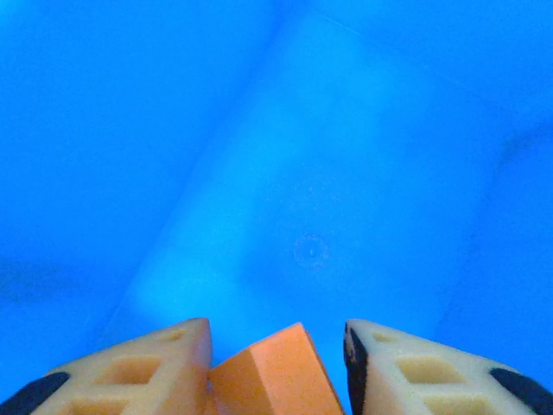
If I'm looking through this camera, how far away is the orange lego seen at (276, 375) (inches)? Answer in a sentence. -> The distance from the camera to the orange lego seen at (276, 375) is 2.8in.
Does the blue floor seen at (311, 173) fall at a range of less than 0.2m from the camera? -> yes
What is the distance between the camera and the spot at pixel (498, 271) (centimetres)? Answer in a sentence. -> Along the camera's viewing axis, the spot at pixel (498, 271) is 12.4cm out.
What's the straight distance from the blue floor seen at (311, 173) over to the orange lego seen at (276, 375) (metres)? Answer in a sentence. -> Going straight from the blue floor seen at (311, 173) to the orange lego seen at (276, 375) covers 0.101m.
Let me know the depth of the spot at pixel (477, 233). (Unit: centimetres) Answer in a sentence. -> The range from the camera to the spot at pixel (477, 233) is 14.8cm.
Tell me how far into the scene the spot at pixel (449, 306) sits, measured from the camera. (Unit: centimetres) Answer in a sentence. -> The range from the camera to the spot at pixel (449, 306) is 14.2cm.
